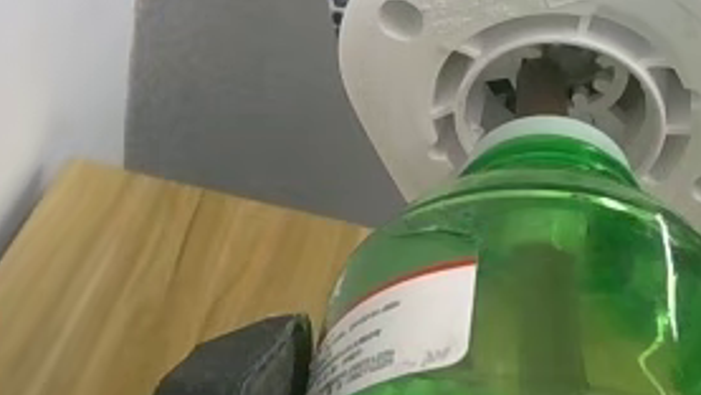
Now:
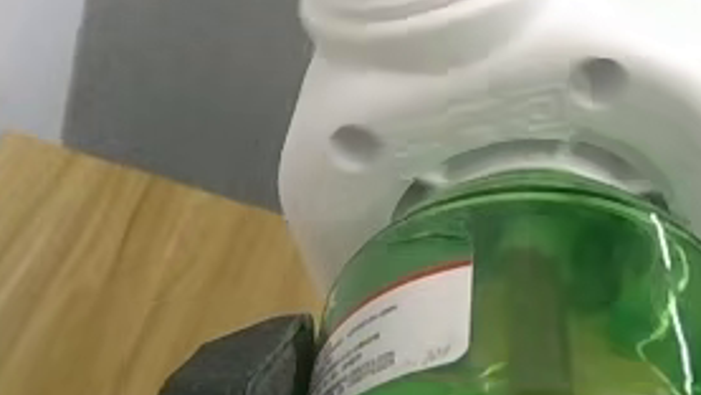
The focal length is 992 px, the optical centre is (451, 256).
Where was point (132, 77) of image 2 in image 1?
[183, 91]
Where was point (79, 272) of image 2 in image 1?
[144, 284]
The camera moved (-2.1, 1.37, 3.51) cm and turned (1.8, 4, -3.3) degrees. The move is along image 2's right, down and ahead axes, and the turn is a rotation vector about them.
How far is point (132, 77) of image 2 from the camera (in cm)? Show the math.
In image 1: (183, 91)
Lens distortion: small
With the camera's turn undone = (183, 91) rotated by (-1.8, -4, 3.3) degrees = (118, 102)
Disparity in y = 102 - 77 = 25 px
Pixels from centre = 102 - 256 = -154 px
Depth = (focal length · move down - pixels from centre · move ahead) / disparity = (992 · 1.37 - (-154) · 3.51) / 25 = (1359.04 - (-540.54)) / 25 = 1899.58 / 25 = 76.0 cm
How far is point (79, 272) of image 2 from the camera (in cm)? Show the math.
In image 1: (144, 284)
Lens distortion: small
With the camera's turn undone = (144, 284) rotated by (-1.8, -4, 3.3) degrees = (64, 296)
Disparity in y = 296 - 272 = 24 px
Pixels from centre = 296 - 256 = 40 px
Depth = (focal length · move down - pixels from centre · move ahead) / disparity = (992 · 1.37 - 40 · 3.51) / 24 = (1359.04 - 140.4) / 24 = 1218.64 / 24 = 50.8 cm
